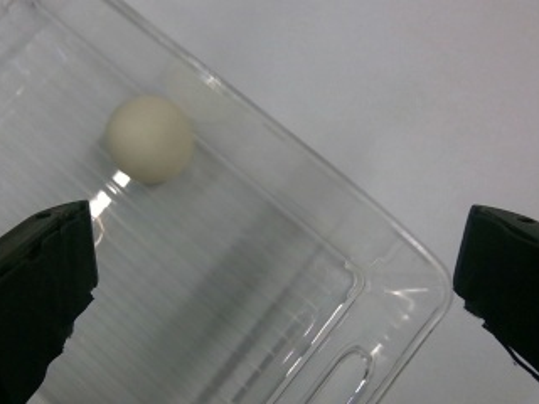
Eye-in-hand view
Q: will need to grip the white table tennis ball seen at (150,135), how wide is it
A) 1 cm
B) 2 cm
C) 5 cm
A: C
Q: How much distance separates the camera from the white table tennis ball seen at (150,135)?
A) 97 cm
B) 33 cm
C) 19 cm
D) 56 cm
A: C
